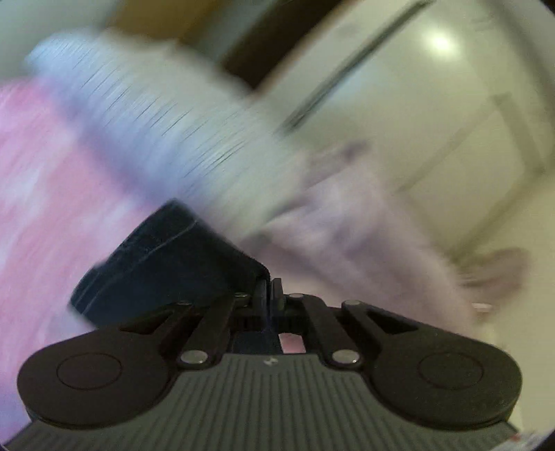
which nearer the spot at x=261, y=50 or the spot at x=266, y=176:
The spot at x=266, y=176.
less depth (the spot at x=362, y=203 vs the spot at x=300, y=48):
The spot at x=362, y=203.
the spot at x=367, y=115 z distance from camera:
1.68m.
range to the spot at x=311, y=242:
0.35m.
